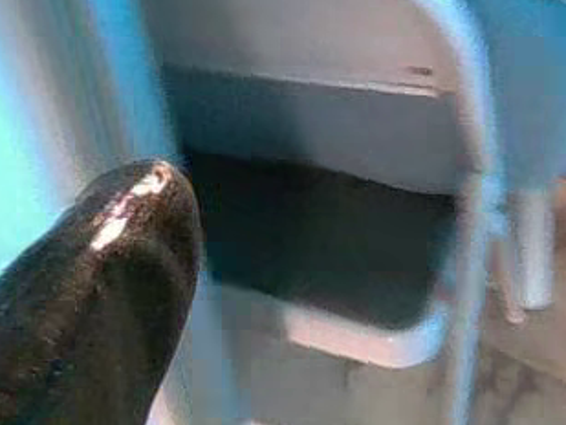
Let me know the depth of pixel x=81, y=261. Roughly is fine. The depth is 8cm.
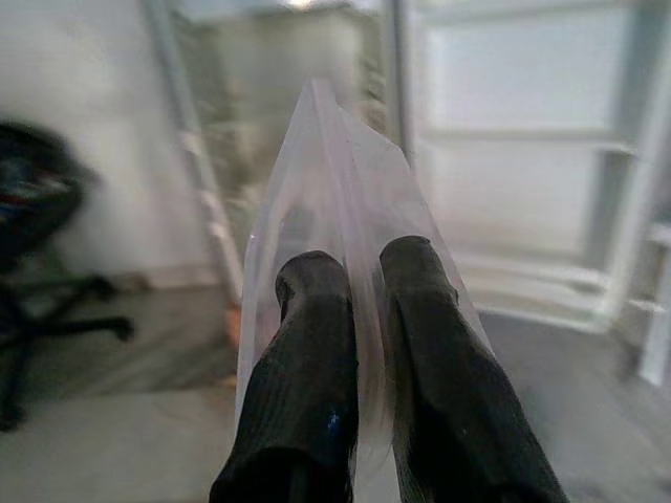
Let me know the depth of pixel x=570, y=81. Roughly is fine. The depth is 66cm.
